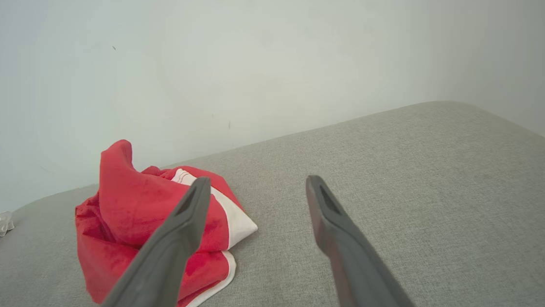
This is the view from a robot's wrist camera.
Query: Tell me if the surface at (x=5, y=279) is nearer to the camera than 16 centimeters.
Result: no
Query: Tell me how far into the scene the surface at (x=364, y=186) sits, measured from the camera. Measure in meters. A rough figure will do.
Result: 0.28 meters
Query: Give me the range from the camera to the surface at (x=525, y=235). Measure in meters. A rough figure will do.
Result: 0.19 meters
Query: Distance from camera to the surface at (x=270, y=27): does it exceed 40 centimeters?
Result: yes
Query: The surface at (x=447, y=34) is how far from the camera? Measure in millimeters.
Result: 524 millimeters
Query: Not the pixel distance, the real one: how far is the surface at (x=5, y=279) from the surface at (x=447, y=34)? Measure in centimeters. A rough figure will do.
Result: 89 centimeters
